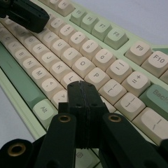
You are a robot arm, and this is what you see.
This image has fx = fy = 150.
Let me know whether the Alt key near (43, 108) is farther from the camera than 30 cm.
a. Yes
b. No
b. No

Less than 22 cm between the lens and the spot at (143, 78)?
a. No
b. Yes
b. Yes

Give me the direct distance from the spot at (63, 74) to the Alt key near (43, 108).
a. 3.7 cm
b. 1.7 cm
a. 3.7 cm

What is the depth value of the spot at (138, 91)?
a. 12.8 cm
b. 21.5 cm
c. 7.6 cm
a. 12.8 cm

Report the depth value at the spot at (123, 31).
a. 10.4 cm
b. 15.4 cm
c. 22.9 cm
b. 15.4 cm

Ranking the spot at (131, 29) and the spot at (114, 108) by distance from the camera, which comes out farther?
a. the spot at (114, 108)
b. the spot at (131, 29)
b. the spot at (131, 29)

